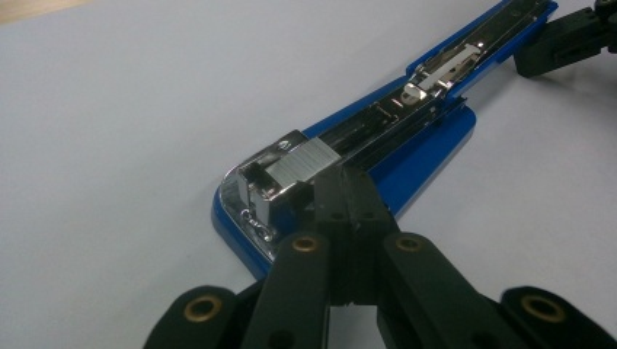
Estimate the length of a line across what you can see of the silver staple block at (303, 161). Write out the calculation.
True size ≈ 2.0 cm
Edge pixels: (275, 180), (328, 146)
Size in pixels = √((328 - 275)² + (180 - 146)²) = 63 px
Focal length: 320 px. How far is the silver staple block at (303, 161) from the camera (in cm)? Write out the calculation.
Depth = focal length × true size / size in pixels = 320 × 2.0 / 63 = 10.2 cm
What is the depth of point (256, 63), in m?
0.19
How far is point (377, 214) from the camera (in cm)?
7.6
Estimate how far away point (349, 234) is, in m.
0.07
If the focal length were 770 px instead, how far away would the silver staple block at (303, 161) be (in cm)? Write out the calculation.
Depth = focal length × true size / size in pixels = 770 × 2.0 / 63 = 24.4 cm
